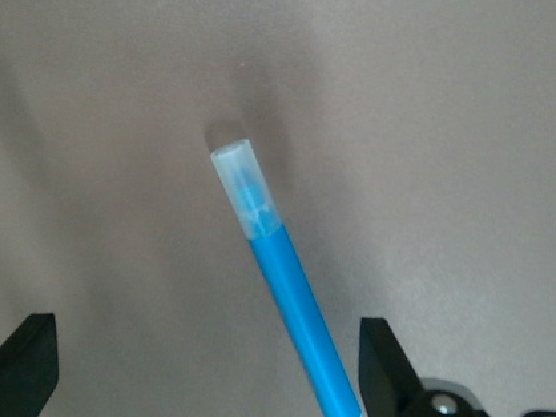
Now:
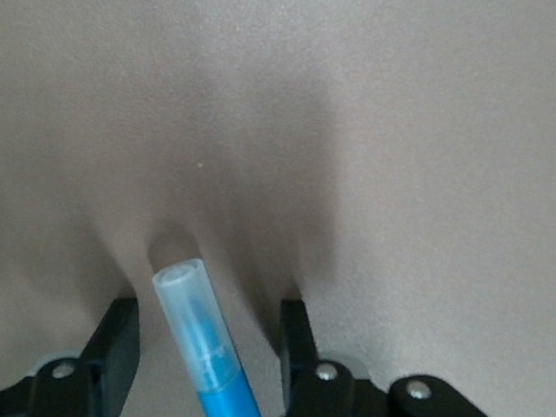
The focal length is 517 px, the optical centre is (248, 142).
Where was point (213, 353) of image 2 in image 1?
[260, 208]
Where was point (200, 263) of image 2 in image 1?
[246, 140]
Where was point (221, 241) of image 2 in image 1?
[261, 124]
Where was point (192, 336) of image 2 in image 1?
[243, 196]
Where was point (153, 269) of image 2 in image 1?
[210, 149]
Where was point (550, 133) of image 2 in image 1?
[523, 23]
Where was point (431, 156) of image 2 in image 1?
[426, 47]
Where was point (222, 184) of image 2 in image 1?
[260, 78]
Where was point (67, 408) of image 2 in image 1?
on the gripper
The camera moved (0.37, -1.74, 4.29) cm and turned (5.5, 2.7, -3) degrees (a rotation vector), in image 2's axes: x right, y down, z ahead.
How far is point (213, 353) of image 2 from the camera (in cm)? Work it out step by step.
Same point in image 1: (260, 208)
Lens distortion: small
Without the rotation = (260, 208) rotated by (-5.5, -2.7, 3) degrees = (231, 259)
Disparity in y = 259 - 353 = -94 px
Pixels from centre = 259 - 142 = 117 px
Depth = (focal length · move down - pixels from centre · move ahead) / disparity = (517 · (-1.74) - 117 · 4.29) / (-94) = (-899.58 - 501.93) / (-94) = -1401.51 / (-94) = 14.9 cm
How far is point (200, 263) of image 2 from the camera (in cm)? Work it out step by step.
Same point in image 1: (246, 140)
Lens distortion: small
Without the rotation = (246, 140) rotated by (-5.5, -2.7, 3) degrees = (220, 189)
Disparity in y = 189 - 263 = -74 px
Pixels from centre = 189 - 142 = 47 px
Depth = (focal length · move down - pixels from centre · move ahead) / disparity = (517 · (-1.74) - 47 · 4.29) / (-74) = (-899.58 - 201.63) / (-74) = -1101.21 / (-74) = 14.9 cm
